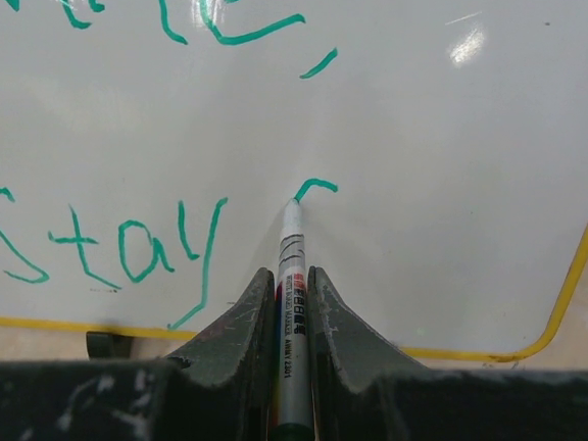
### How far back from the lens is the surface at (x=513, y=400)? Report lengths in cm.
3.3 centimeters

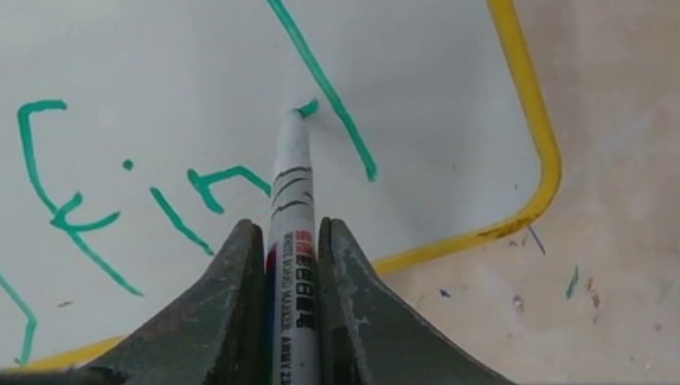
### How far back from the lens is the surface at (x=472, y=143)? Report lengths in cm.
21.3 centimeters

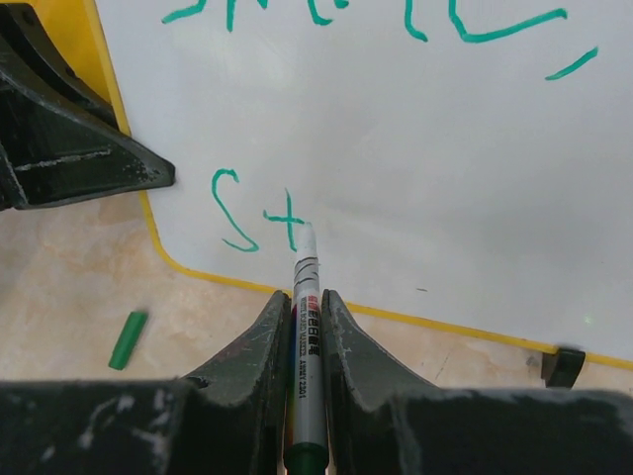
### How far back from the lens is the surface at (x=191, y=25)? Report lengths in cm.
19.2 centimeters

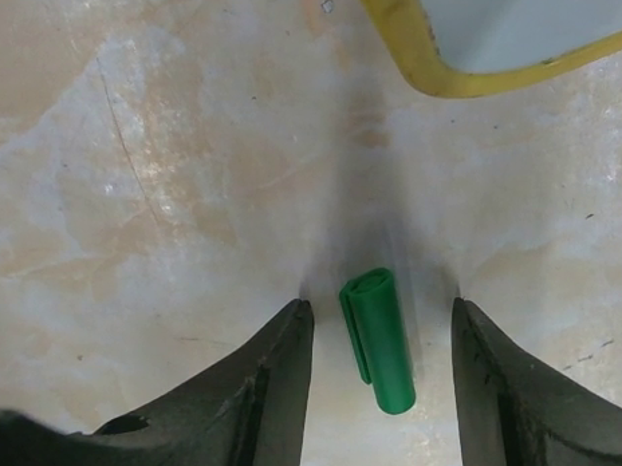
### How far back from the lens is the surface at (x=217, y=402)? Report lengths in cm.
8.6 centimeters

